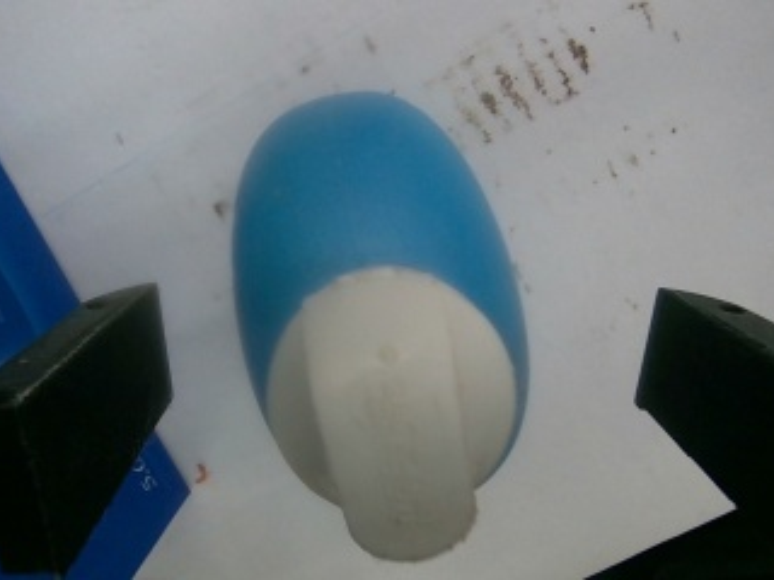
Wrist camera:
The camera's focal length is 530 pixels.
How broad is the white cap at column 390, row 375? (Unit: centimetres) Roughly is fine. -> 3 centimetres.
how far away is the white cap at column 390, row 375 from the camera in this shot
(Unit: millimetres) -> 61 millimetres.
